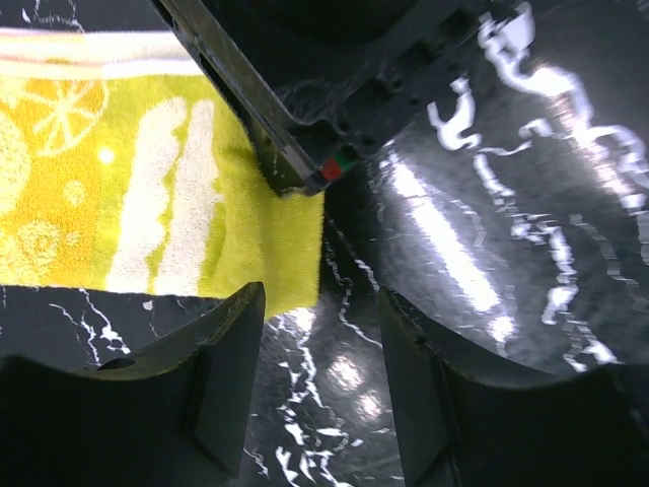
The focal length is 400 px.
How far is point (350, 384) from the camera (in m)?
0.219
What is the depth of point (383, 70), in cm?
9.6
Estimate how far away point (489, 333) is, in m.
0.207
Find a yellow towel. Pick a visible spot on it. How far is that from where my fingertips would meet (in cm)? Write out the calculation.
Where the fingertips would meet: at (320, 298), depth ≈ 14.9 cm
Yellow towel: at (134, 190), depth ≈ 19.6 cm
Forward = object depth - fingertip depth = 19.6 - 14.9 = 4.7 cm
Right of the fingertips ≈ -9.3 cm
Down from the fingertips ≈ -4.8 cm
Distance = sqrt(forward^2 + right^2 + down^2) = sqrt(4.7^2 + (-9.3)^2 + (-4.8)^2) = 11.5 cm
